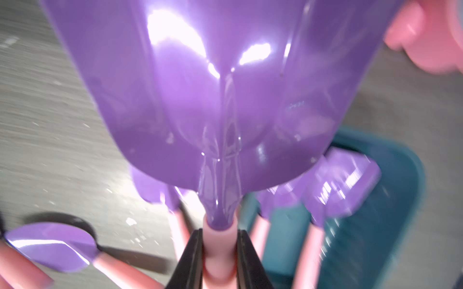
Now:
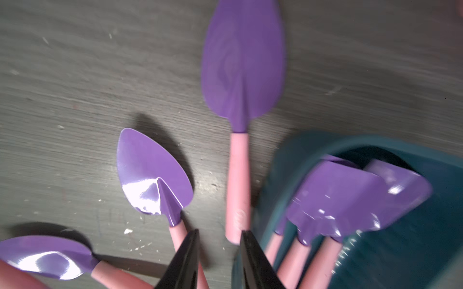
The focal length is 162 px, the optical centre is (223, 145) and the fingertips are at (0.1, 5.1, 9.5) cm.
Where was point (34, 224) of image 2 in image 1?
[49, 214]
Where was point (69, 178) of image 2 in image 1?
[86, 170]
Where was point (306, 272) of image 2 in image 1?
[298, 261]
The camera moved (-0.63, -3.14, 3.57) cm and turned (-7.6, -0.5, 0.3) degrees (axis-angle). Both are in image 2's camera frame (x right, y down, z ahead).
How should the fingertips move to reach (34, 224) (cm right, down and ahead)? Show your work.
Match in image 1: (49, 214)
Lens distortion: small
Corrected for the turn = (49, 214) rotated by (7.6, 0.5, -0.3) degrees = (60, 190)
Disparity in y = 190 − 224 = -34 px
Pixels from centre = 190 − 145 = 45 px
Depth = (focal length × move down − pixels from centre × move ahead) ÷ disparity = (162 × (-3.14) − 45 × 3.57) ÷ (-34) = (-508.68 − 160.65) ÷ (-34) = -669.33 ÷ (-34) = 19.7 cm
Right of the camera ≈ -23.0 cm
Down from the camera ≈ 9.0 cm
From the fingertips = (right, down, depth) − fingertips = (-23.0, 9.0, 19.7) − (0.1, 5.1, 9.5) = (-23.1, 3.9, 10.2) cm
Between the fingers? no
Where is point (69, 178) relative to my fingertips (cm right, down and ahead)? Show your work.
Match in image 1: (86, 170)
Lens distortion: small
Corrected for the turn = (86, 170) rotated by (7.6, 0.5, -0.3) degrees = (90, 149)
Disparity in y = 149 − 178 = -29 px
Pixels from centre = 149 − 145 = 4 px
Depth = (focal length × move down − pixels from centre × move ahead) ÷ disparity = (162 × (-3.14) − 4 × 3.57) ÷ (-29) = (-508.68 − 14.28) ÷ (-29) = -522.96 ÷ (-29) = 18.0 cm
Right of the camera ≈ -17.1 cm
Down from the camera ≈ 3.4 cm
From the fingertips = (right, down, depth) − fingertips = (-17.1, 3.4, 18.0) − (0.1, 5.1, 9.5) = (-17.2, -1.7, 8.5) cm
Between the fingers? no
